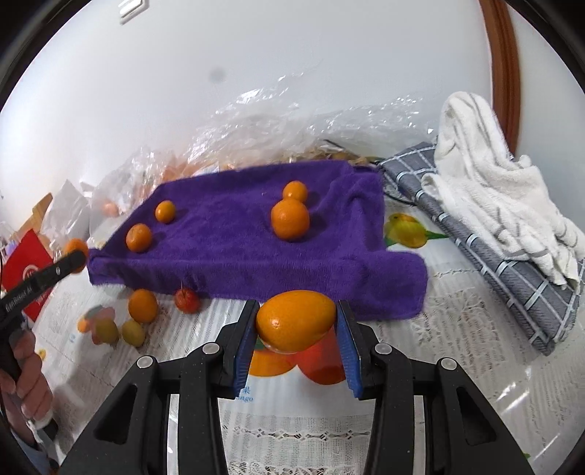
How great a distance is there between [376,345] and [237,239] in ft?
0.656

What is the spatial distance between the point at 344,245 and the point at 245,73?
0.377m

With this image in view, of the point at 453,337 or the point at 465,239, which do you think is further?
the point at 465,239

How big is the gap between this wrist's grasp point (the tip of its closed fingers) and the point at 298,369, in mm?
46

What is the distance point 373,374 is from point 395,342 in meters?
0.087

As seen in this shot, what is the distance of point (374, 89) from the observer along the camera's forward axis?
0.330 meters

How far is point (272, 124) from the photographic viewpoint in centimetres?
33.4

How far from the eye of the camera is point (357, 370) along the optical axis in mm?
70

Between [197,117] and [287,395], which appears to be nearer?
[287,395]

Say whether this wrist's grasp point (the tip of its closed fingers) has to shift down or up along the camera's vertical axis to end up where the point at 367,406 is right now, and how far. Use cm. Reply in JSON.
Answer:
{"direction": "down", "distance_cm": 6.1}

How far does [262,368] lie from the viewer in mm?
140

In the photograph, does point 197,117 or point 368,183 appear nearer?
point 368,183

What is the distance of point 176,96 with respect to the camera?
13.48 inches

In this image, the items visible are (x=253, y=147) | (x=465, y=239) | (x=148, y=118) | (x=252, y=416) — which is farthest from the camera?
(x=148, y=118)

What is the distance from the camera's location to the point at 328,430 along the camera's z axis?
0.101 m

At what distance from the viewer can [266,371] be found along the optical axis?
13.8 centimetres

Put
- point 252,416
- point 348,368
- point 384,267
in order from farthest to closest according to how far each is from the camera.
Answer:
point 384,267, point 252,416, point 348,368

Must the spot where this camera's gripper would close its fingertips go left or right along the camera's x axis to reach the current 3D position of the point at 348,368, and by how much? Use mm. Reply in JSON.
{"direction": "right", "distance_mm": 19}

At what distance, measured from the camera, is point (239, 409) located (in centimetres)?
11.8

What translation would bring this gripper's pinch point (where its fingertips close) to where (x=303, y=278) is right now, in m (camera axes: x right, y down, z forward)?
(0.004, -0.015, 0.033)

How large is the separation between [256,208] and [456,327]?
0.854 feet

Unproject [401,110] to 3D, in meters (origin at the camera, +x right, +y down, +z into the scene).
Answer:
(0.157, -0.209, 0.266)

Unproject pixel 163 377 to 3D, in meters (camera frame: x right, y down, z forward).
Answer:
(-0.049, 0.047, 0.062)

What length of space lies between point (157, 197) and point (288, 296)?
0.347 metres

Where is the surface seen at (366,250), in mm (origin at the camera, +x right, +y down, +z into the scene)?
(52, 1, 164)

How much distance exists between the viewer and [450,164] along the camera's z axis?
23.5 cm

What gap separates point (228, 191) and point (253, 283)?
0.714ft
